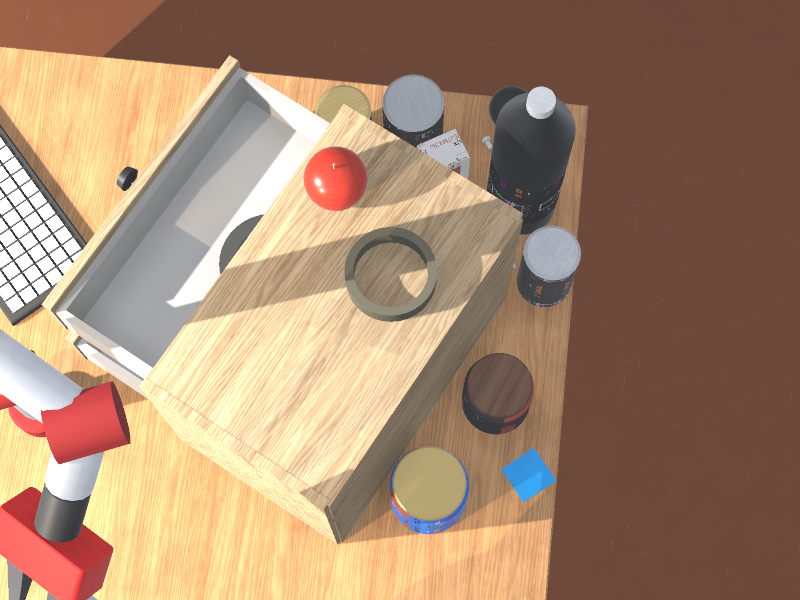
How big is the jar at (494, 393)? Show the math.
Actual span ~ 8.2 cm
Edge pixels: (462, 393), (533, 393)
Span in pixels = 533 - 462 = 71 px
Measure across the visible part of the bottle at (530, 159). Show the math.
Actual span ~ 8.4 cm
Edge pixels: (492, 150), (565, 169)
Span in pixels = sqrt((565 - 492)**2 + (169 - 150)**2) = 75 px
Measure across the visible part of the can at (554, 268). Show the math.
Actual span ~ 6.3 cm
Edge pixels: (522, 257), (574, 275)
Span in pixels = sqrt((574 - 522)**2 + (275 - 257)**2) = 55 px
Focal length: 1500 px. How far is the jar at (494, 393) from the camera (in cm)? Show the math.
Distance = focal length * actual span / span in pixels = 1500 * 8.2 / 71 = 173.2 cm
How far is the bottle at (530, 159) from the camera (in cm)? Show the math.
Distance = focal length * actual span / span in pixels = 1500 * 8.4 / 75 = 168.0 cm
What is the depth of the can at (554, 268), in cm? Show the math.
Distance = focal length * actual span / span in pixels = 1500 * 6.3 / 55 = 171.8 cm
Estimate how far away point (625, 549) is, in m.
2.626
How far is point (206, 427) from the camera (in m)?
1.493
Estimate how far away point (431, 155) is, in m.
1.670
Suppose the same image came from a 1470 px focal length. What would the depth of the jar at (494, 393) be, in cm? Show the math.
Distance = focal length * actual span / span in pixels = 1470 * 8.2 / 71 = 169.8 cm
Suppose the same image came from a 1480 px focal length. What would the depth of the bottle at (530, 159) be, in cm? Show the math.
Distance = focal length * actual span / span in pixels = 1480 * 8.4 / 75 = 165.8 cm
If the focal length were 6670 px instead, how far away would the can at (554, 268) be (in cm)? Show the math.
Distance = focal length * actual span / span in pixels = 6670 * 6.3 / 55 = 764.0 cm
